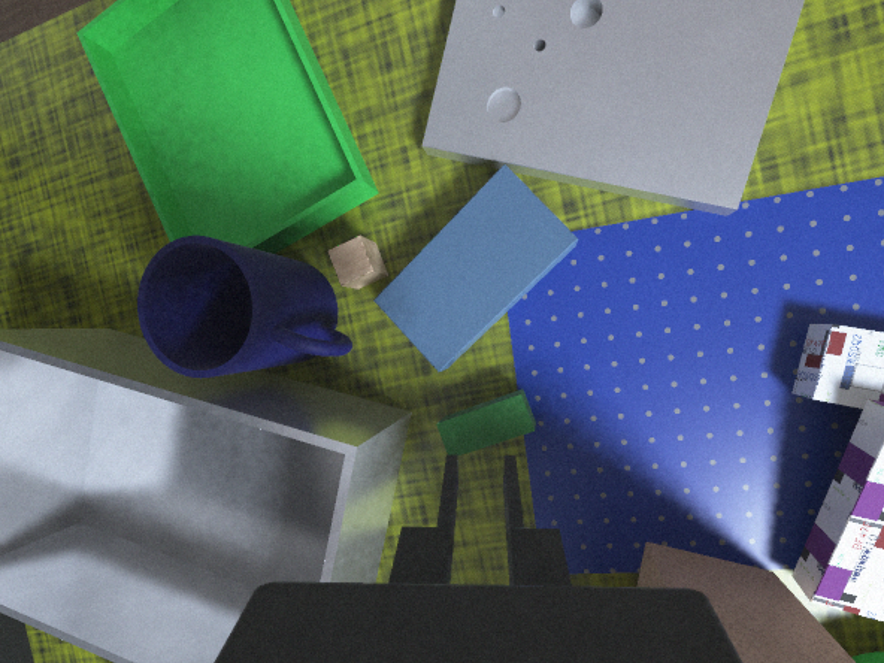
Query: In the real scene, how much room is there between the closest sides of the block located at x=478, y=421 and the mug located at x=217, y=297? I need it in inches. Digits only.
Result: 3.1
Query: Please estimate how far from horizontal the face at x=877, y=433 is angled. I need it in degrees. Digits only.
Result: 89
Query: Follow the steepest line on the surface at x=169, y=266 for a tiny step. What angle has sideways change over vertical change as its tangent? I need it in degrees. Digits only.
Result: 0
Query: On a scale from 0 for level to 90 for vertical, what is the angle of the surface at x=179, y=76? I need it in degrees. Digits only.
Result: 0
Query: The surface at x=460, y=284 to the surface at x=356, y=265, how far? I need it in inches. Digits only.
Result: 3.0
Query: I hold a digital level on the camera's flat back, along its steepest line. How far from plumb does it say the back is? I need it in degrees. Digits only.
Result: 75
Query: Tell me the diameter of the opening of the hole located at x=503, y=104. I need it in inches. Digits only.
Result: 0.9
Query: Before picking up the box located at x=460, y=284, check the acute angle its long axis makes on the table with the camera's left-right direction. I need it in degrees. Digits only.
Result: 44
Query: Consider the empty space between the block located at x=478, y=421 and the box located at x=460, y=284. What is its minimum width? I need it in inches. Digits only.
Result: 1.3
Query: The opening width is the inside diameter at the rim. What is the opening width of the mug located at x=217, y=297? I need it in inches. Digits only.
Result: 3.0
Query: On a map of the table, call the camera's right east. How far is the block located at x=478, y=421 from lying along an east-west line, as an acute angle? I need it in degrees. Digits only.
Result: 21
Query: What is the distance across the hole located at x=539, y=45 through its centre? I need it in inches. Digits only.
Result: 0.3
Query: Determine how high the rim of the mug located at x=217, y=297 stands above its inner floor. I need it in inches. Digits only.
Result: 3.3
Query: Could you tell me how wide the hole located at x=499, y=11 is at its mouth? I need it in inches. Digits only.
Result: 0.3
